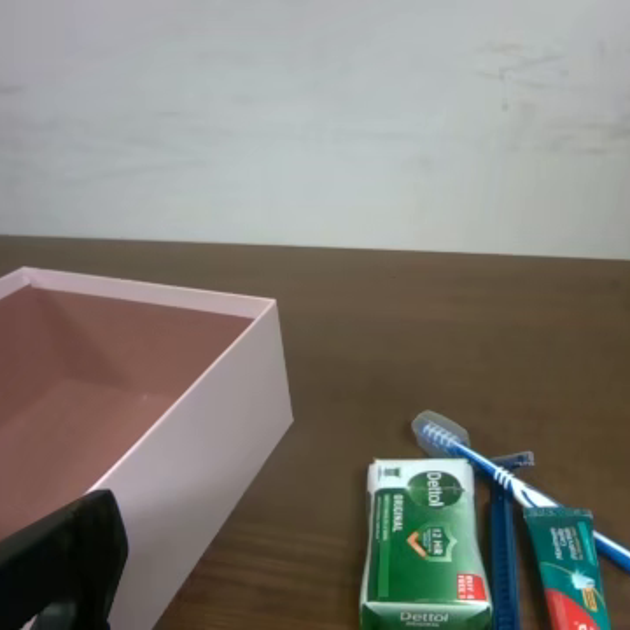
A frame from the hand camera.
Question: From the fingertips, how far forward (along the gripper axis) is the green Dettol packet at (426, 592)? Use inches. Roughly is fine.
Answer: 4 inches

Question: Tool tip moves 5 inches along its heading. Still short of the blue toothbrush at (441, 436) afterwards?
Answer: yes

Question: Which way, and how far, should the hand shift sideways to be centered on the blue toothbrush at (441, 436)? Use inches. Roughly is fine.
Answer: 1 inch right

